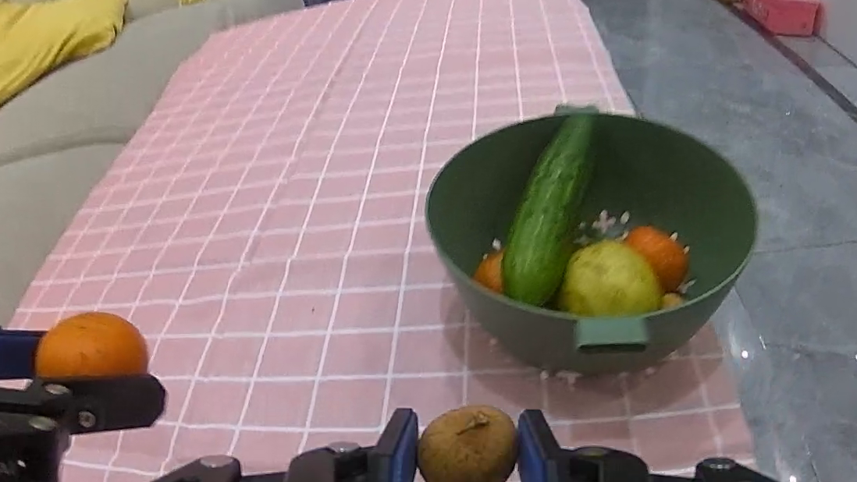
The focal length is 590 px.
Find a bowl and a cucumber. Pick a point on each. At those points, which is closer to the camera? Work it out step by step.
Bowl: pixel (653, 173), depth ≈ 39.9 cm
Cucumber: pixel (536, 250), depth ≈ 31.9 cm
Compare the depths: 31.9 < 39.9
Closer to the camera: cucumber
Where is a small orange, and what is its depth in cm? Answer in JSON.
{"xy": [89, 342], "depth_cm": 16.5}
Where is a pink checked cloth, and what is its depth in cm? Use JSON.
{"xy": [254, 229], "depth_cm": 48.6}
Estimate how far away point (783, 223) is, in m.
1.016
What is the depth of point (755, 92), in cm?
139.2
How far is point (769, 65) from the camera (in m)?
1.513
